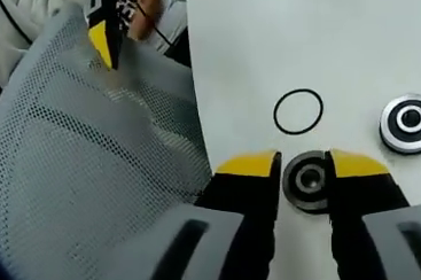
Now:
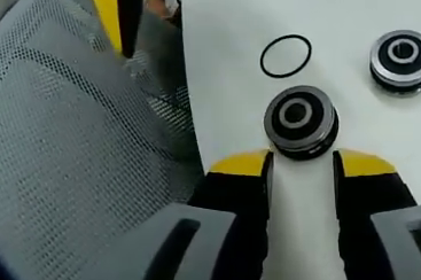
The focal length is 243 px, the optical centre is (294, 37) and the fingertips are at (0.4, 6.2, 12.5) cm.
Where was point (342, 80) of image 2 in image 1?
[354, 138]
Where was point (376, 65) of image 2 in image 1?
[386, 133]
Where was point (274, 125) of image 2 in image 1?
[291, 187]
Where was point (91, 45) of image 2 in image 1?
[101, 96]
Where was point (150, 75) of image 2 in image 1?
[164, 123]
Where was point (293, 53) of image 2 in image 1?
[305, 109]
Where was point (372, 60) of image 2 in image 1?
[381, 126]
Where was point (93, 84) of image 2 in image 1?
[110, 137]
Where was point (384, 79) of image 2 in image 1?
[394, 147]
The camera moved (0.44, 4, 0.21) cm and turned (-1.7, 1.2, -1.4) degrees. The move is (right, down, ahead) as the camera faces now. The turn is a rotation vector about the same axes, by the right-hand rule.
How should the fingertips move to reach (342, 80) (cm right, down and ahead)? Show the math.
In image 1: (354, 138)
Lens distortion: too large to triangulate
Estimated depth ≈ 15.9 cm
Right of the camera = (x − centre x) × depth ÷ focal length = (342 − 294) × 15.9 ÷ 243 = 3.1 cm
Down from the camera = (y − centre y) × depth ÷ focal length = (80 − 37) × 15.9 ÷ 243 = 2.8 cm
Offset = (right, down, depth) − fingertips = (3.1, 2.8, 15.9) − (0.4, 6.2, 12.5) = (2.7, -3.4, 3.4) cm
Would closing now pinch that exact spot? no
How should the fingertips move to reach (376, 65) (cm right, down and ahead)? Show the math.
In image 1: (386, 133)
Lens distortion: too large to triangulate
Estimated depth ≈ 13.7 cm
Right of the camera ≈ 4.8 cm
Down from the camera ≈ 1.7 cm
Offset = (right, down, depth) − fingertips = (4.8, 1.7, 13.7) − (0.4, 6.2, 12.5) = (4.4, -4.5, 1.2) cm
Would closing now pinch that exact spot? no
